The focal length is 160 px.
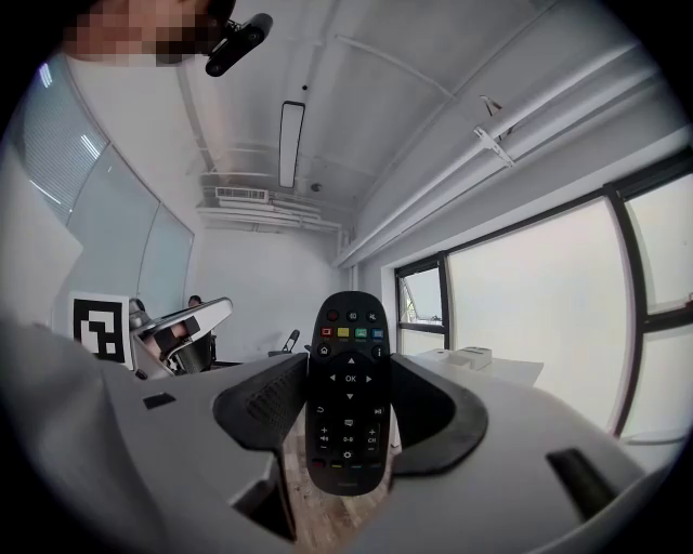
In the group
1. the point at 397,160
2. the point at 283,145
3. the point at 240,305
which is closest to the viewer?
the point at 283,145

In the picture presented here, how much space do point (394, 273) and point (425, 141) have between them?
1848 mm

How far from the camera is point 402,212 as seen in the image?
147.9 centimetres

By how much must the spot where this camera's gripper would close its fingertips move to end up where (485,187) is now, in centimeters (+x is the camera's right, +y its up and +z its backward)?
(106.3, 73.6, -85.3)

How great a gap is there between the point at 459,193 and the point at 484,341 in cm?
133.5

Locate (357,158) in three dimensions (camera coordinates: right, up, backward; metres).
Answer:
(0.126, 1.720, -2.100)

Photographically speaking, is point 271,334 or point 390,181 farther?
point 271,334

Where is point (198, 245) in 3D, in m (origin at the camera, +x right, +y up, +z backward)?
(-2.860, 0.584, -2.442)

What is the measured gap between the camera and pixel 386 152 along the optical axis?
1943mm

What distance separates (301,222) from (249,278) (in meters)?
1.430

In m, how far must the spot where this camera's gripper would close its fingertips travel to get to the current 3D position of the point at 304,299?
3.083

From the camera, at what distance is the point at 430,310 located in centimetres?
216.2

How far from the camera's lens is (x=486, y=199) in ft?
3.249

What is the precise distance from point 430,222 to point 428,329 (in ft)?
4.122

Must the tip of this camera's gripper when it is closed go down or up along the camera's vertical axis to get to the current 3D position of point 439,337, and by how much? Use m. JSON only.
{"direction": "down", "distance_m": 0.680}

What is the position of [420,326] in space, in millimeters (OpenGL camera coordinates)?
(928, -657, -1983)

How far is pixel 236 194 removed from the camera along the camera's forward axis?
230.8cm

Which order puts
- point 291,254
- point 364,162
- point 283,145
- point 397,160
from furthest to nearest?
point 291,254
point 364,162
point 397,160
point 283,145

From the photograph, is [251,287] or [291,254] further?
[291,254]

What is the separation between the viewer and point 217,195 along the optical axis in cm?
205.9

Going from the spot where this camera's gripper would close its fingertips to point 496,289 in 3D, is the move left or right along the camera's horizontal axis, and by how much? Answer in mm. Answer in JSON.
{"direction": "right", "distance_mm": 1332}

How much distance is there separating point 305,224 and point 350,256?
1076 millimetres

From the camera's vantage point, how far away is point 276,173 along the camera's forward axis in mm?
2378

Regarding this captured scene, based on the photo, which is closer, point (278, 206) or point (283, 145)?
point (283, 145)

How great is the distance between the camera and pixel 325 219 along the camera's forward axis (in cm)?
319.1

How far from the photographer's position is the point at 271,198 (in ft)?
8.606

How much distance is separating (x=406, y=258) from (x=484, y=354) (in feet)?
4.600
